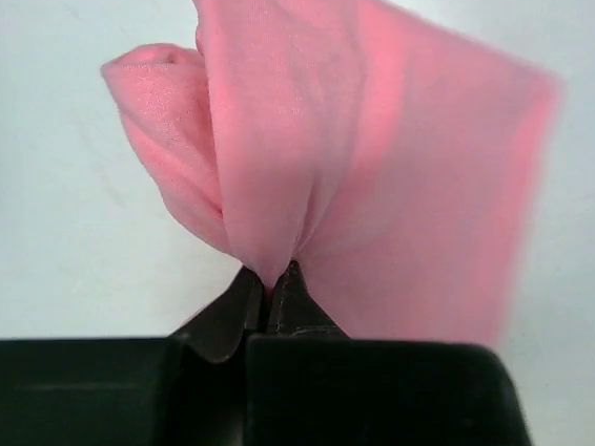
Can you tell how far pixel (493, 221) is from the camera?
Somewhere near 25.4 cm.
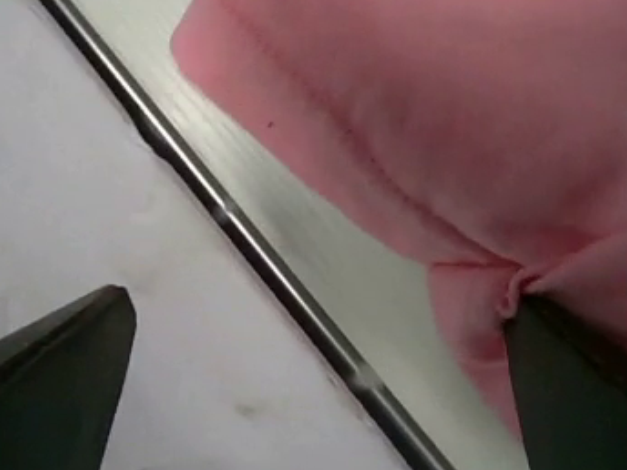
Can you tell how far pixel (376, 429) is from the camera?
Somewhere near 22.1 cm.
